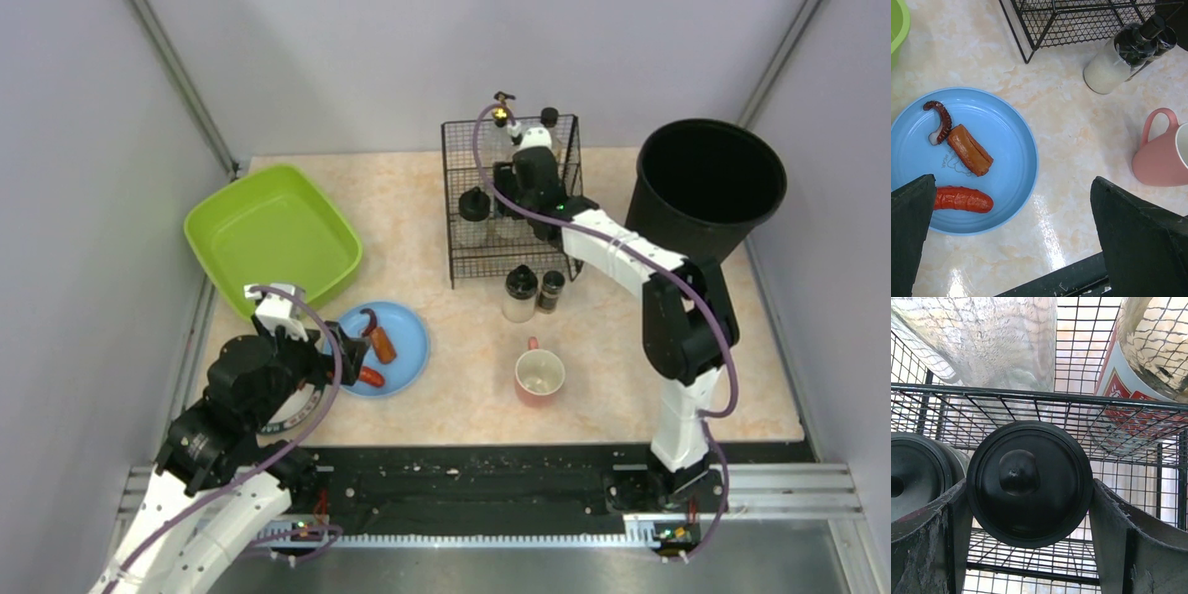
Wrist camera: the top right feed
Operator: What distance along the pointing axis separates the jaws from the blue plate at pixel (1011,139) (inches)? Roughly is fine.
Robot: 7
